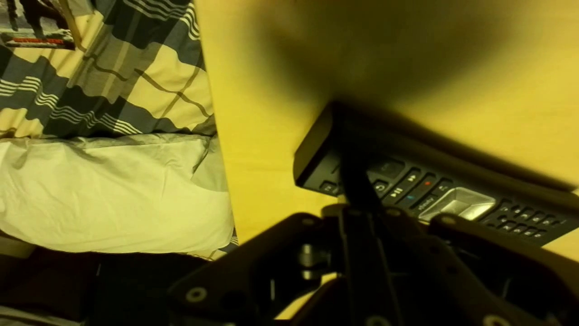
[request] Distance of the spot at pixel (519, 73) from the lens? (Unit: cm) Digits only.
[reply] 16
[request] Distance from camera: which is greater, the remote seen at (409, 181) or the spot at pixel (29, 134)?
[reply] spot at pixel (29, 134)
[request] Tell me the distance between the camera and the spot at pixel (293, 119). (Unit: cm) Digits only.
[reply] 18
[request] Going by depth from the camera, is the spot at pixel (65, 297) the nearer one relative to the spot at pixel (486, 98)? (Y/N)
[reply] N
[request] From where this photo was taken, how far away is the spot at pixel (429, 79)? (Unit: cm) Digits only.
[reply] 16
[request] the depth at the spot at pixel (327, 60)? (Unit: cm) Digits only.
[reply] 16
